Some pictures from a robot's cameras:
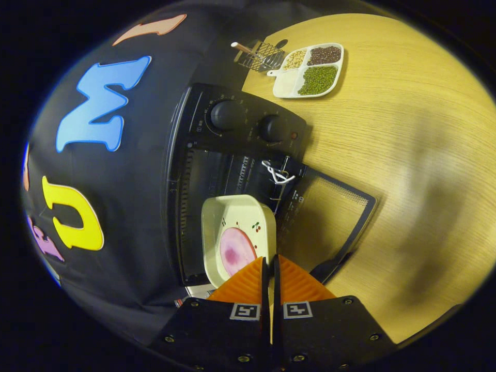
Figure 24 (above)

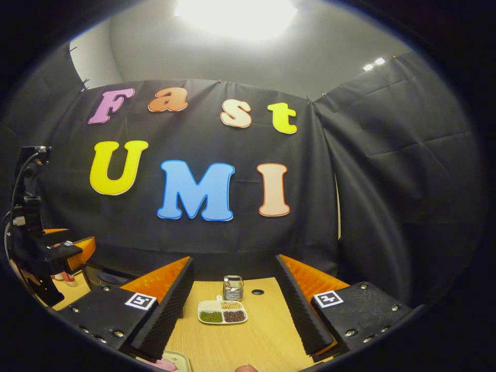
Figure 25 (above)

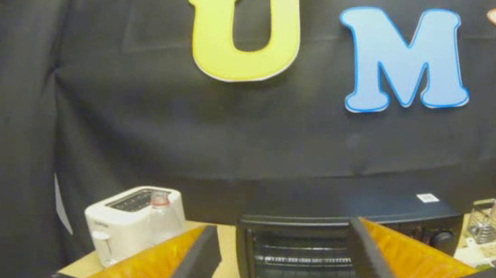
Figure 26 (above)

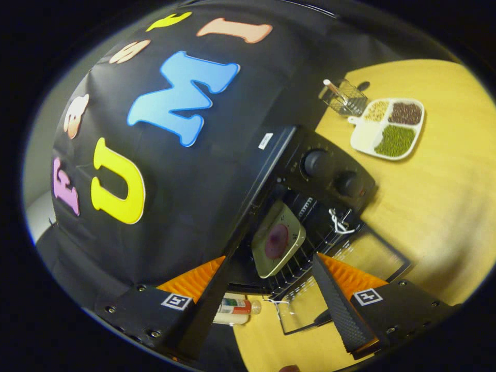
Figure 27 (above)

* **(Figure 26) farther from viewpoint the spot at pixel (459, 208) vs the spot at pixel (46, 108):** spot at pixel (46, 108)
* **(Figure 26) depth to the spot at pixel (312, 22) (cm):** 71.2
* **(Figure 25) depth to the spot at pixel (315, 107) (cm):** 95.2
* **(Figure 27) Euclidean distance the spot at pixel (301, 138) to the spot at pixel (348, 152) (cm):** 22.0
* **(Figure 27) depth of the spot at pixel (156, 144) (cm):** 42.1
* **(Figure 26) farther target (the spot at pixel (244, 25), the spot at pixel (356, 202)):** spot at pixel (244, 25)
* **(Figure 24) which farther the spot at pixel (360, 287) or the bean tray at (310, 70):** bean tray at (310, 70)
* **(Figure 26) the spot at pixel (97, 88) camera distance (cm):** 83.5
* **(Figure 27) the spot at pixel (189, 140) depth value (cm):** 43.2
